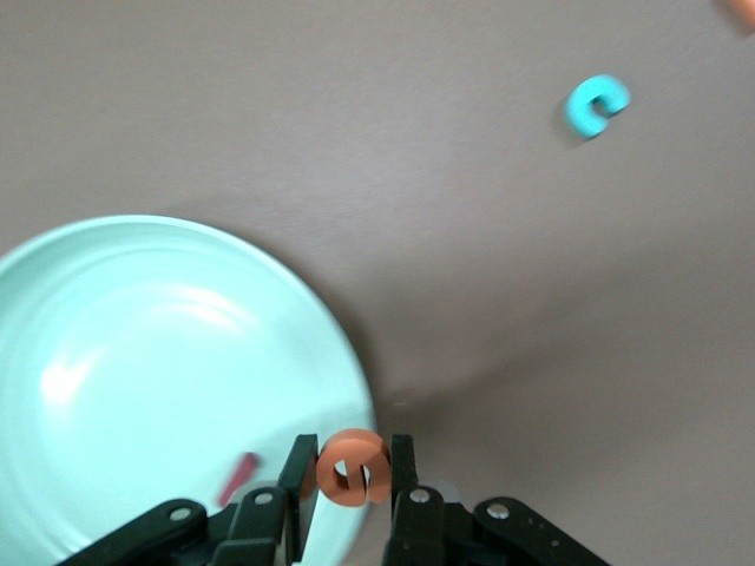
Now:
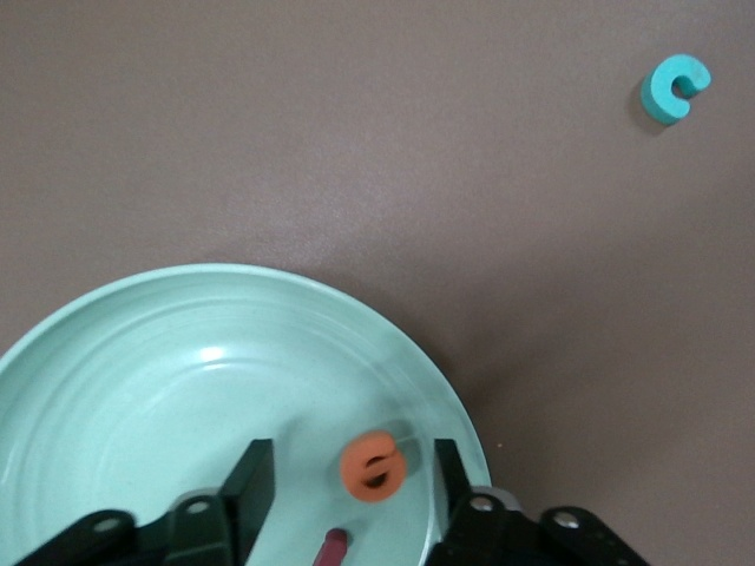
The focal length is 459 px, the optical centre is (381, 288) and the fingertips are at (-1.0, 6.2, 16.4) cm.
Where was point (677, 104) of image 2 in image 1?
[595, 122]
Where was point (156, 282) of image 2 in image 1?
[125, 225]
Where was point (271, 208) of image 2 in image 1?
[226, 174]
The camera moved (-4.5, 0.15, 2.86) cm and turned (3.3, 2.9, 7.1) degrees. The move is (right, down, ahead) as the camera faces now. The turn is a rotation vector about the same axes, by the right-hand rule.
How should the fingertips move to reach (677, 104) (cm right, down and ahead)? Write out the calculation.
Match in image 1: (595, 122)
Lens distortion: small
With the camera's turn undone = (595, 122) rotated by (-3.3, -2.9, -7.1) degrees = (544, 132)
Shift in x = 544 - 677 = -133 px
Pixels from centre = 544 - 381 = 163 px
Depth = (focal length × move right - pixels from centre × move ahead) / shift = (459 × (-4.5) - 163 × 2.86) / (-133) = (-2065.5 - 466.18) / (-133) = -2531.68 / (-133) = 19.0 cm
Right of the camera ≈ 12.4 cm
Down from the camera ≈ -7.8 cm
Offset = (right, down, depth) - fingertips = (12.4, -7.8, 19.0) - (-1.0, 6.2, 16.4) = (13.4, -14.0, 2.6) cm
If I closed now, would that point be between the fingertips? no
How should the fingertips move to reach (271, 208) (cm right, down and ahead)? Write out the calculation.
Match in image 1: (226, 174)
Lens distortion: small
With the camera's turn undone = (226, 174) rotated by (-3.3, -2.9, -7.1) degrees = (190, 221)
Shift in x = 190 - 271 = -81 px
Pixels from centre = 190 - 381 = -191 px
Depth = (focal length × move right - pixels from centre × move ahead) / shift = (459 × (-4.5) - (-191) × 2.86) / (-81) = (-2065.5 - (-546.26)) / (-81) = -1519.24 / (-81) = 18.8 cm
Right of the camera = (x - centre x) × depth / focal length = (271 - 381) × 18.8 / 459 = -4.5 cm
Down from the camera = (y - centre y) × depth / focal length = (208 - 288) × 18.8 / 459 = -3.3 cm
Offset = (right, down, depth) - fingertips = (-4.5, -3.3, 18.8) - (-1.0, 6.2, 16.4) = (-3.5, -9.5, 2.4) cm
If I closed now, would that point be between the fingertips? no
